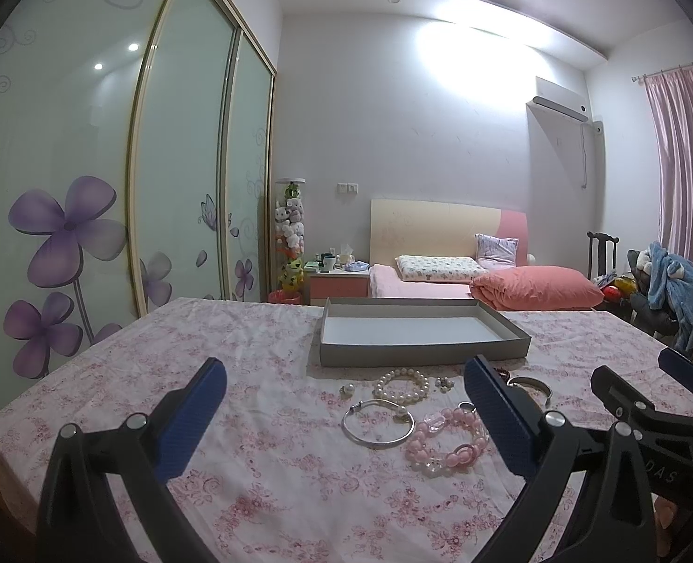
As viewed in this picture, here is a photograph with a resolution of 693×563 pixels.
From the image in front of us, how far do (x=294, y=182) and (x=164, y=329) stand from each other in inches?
76.52

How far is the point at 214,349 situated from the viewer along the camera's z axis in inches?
15.57

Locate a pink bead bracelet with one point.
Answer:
[448, 443]

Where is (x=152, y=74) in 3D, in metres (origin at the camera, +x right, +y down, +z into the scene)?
(-0.750, -0.796, 0.687)

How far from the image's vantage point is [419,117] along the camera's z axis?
2.139 m

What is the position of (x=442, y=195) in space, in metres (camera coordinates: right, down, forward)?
(0.820, -0.741, 2.283)

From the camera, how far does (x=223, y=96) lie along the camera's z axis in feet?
4.366

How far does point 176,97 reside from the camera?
90.6 centimetres

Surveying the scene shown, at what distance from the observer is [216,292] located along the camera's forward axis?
1.556 m

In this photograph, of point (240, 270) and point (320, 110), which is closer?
point (240, 270)

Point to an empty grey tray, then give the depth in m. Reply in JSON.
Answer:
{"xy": [423, 352], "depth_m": 0.367}

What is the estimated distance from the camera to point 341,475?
0.649 ft

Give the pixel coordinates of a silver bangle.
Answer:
[378,424]

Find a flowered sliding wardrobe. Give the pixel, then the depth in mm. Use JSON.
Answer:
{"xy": [115, 209], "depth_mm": 675}

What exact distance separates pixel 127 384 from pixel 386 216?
221.5 centimetres

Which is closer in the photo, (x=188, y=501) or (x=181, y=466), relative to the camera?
(x=181, y=466)

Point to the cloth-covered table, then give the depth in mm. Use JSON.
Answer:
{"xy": [264, 490], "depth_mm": 174}

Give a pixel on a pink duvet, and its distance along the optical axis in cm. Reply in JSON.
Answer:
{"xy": [535, 286], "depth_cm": 120.0}

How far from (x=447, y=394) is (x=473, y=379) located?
0.792 ft

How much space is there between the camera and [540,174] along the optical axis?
217.6 centimetres

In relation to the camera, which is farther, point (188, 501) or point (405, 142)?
point (405, 142)

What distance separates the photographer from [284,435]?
241mm

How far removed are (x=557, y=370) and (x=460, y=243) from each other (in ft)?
6.936
